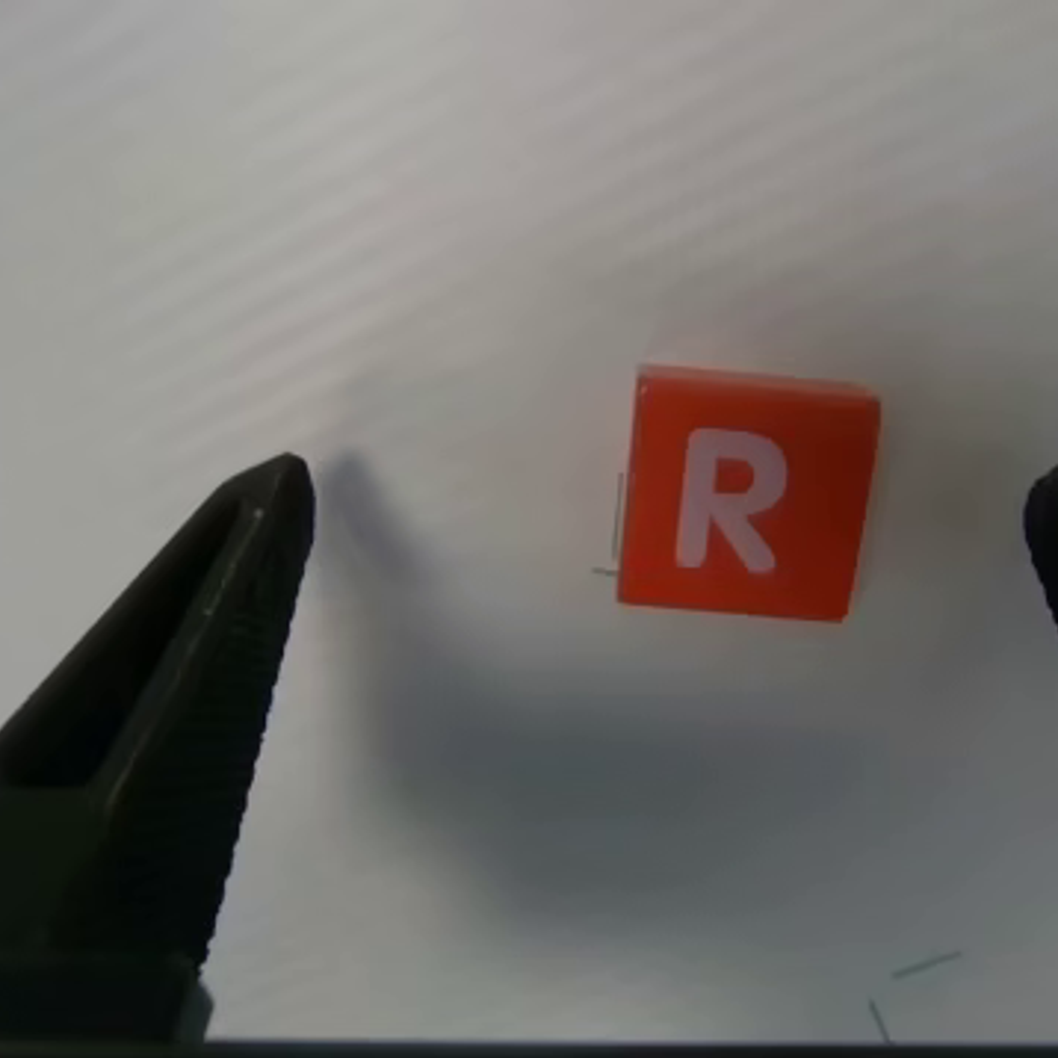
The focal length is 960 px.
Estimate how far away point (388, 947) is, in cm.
15.5
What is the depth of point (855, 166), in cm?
12.0
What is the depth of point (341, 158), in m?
0.122
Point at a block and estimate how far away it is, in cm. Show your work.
Pixel: (755, 444)
Edge pixels: (627, 483), (868, 505)
Size in pixels = √((868 - 627)² + (505 - 483)²) = 242 px
Real size ≈ 2.9 cm
Distance from the camera = focal length × real size / size in pixels = 960 × 2.9 / 242 = 11.5 cm
